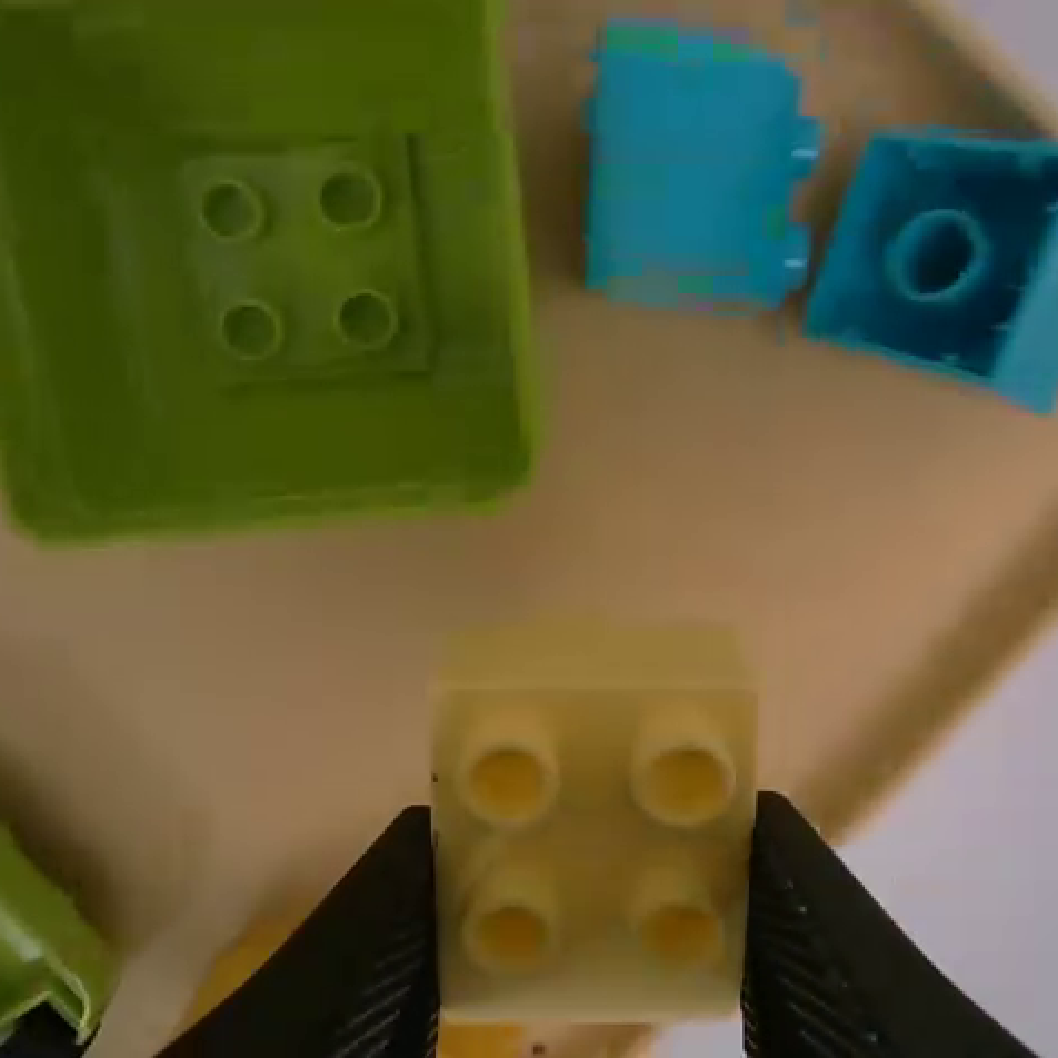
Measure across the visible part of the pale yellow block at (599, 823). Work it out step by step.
Real span ≈ 3.2 cm
Edge pixels: (434, 823), (750, 823)
Span in the image = 750 - 434 = 316 px
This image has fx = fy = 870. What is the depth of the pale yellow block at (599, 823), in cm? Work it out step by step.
Depth = focal length · real span / span in the image = 870 · 3.2 / 316 = 8.8 cm
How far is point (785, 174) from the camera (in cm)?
12.1
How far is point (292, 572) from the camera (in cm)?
15.5
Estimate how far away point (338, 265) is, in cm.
12.2
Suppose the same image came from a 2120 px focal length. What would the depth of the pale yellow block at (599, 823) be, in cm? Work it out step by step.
Depth = focal length · real span / span in the image = 2120 · 3.2 / 316 = 21.5 cm
